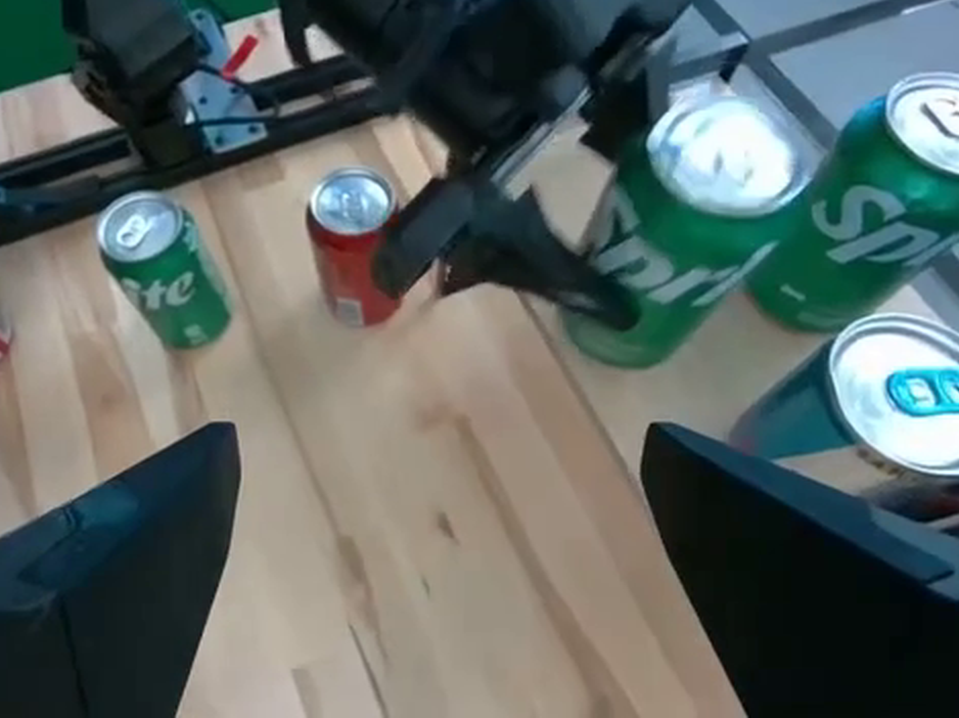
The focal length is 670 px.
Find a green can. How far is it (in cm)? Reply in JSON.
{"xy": [937, 146], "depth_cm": 24.8}
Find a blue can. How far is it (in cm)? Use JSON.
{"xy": [896, 404], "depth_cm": 19.4}
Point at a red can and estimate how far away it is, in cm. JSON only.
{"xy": [350, 205], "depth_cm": 42.7}
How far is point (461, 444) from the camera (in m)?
0.481
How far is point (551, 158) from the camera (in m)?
0.595
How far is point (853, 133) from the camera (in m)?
0.274
